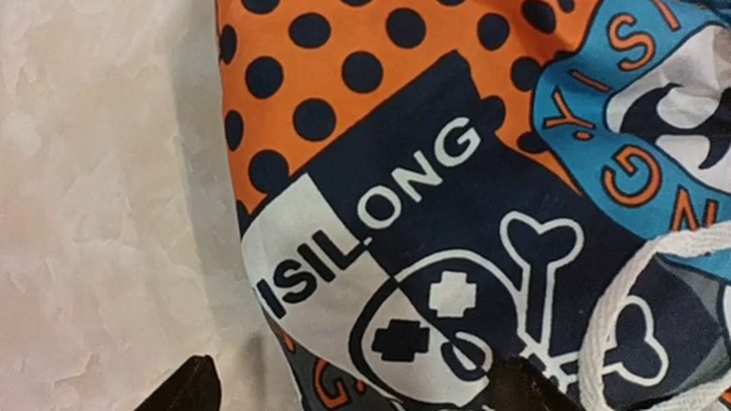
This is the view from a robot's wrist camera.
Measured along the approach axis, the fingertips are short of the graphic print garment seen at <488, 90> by 3.0 inches.
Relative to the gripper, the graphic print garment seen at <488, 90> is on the right.
